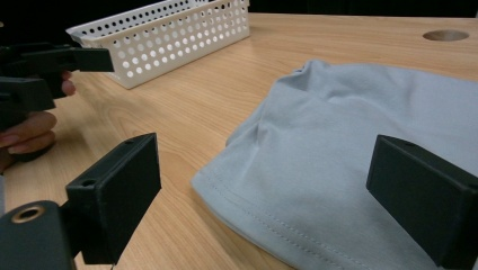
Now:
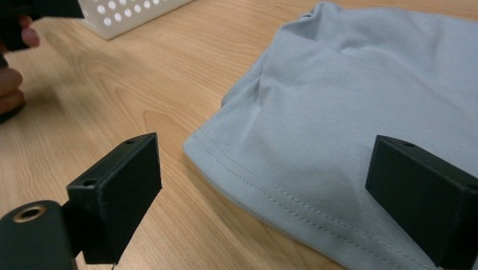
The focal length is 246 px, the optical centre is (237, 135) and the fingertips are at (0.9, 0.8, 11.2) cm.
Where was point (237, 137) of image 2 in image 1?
[238, 173]
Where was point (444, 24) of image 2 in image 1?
[416, 77]
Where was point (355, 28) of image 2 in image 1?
[339, 81]
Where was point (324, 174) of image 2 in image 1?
[311, 203]
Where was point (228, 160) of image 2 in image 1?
[229, 192]
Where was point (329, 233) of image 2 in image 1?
[317, 257]
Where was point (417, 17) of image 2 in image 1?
[393, 71]
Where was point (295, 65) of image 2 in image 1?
[288, 111]
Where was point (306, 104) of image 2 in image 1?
[296, 143]
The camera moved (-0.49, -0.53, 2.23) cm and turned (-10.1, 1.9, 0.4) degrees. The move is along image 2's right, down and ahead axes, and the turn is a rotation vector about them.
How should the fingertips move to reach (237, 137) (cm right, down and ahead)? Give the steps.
Match in image 1: (238, 173)
Lens distortion: small
With the camera's turn undone = (238, 173) rotated by (10.1, -1.9, -0.4) degrees = (230, 129)
Disparity in y = 129 − 137 = -8 px, too small to triangulate
Depth by eye ≈ 14.9 cm
Right of the camera = (x − centre x) × depth ÷ focal length = (237 − 237) × 14.9 ÷ 246 = 0.0 cm
Down from the camera = (y − centre y) × depth ÷ focal length = (137 − 135) × 14.9 ÷ 246 = 0.1 cm
Offset = (right, down, depth) − fingertips = (0.0, 0.1, 14.9) − (0.9, 0.8, 11.2) = (-0.9, -0.7, 3.7) cm
Is that point where the fingertips would close? no
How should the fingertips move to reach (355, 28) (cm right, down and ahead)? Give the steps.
Match in image 1: (339, 81)
Lens distortion: small
With the camera's turn undone = (339, 81) rotated by (10.1, -1.9, -0.4) degrees = (334, 34)
Disparity in x = 334 − 355 = -21 px
Pixels from centre = 334 − 237 = 97 px
Depth = (focal length × move right − pixels from centre × move ahead) ÷ disparity = (246 × (-0.49) − 97 × 2.23) ÷ (-21) = (-120.54 − 216.31) ÷ (-21) = -336.85 ÷ (-21) = 16.0 cm
Right of the camera = (x − centre x) × depth ÷ focal length = (355 − 237) × 16.0 ÷ 246 = 7.7 cm
Down from the camera = (y − centre y) × depth ÷ focal length = (28 − 135) × 16.0 ÷ 246 = -7.0 cm
Offset = (right, down, depth) − fingertips = (7.7, -7.0, 16.0) − (0.9, 0.8, 11.2) = (6.8, -7.8, 4.8) cm
Is that point where the fingertips would close? no
